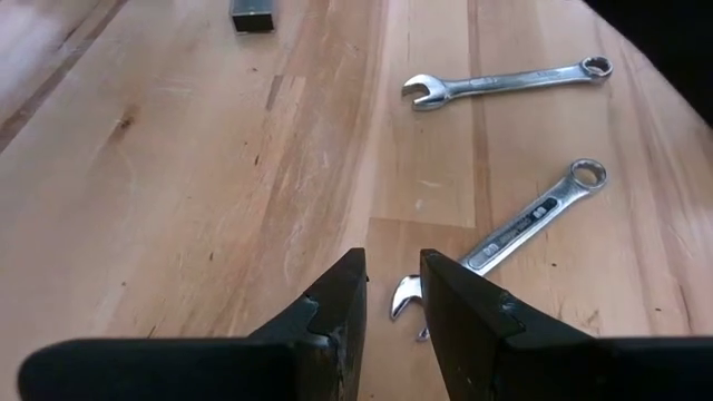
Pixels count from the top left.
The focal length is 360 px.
[INFO] Up/down to aim the fingers at the thin silver wrench at (591,71) (camera frame): Up.
[INFO] the thin silver wrench at (591,71) offset from gripper (L/R): Right 11.3cm.
[INFO] end effector approach offset of the thin silver wrench at (591,71): 10.8cm.
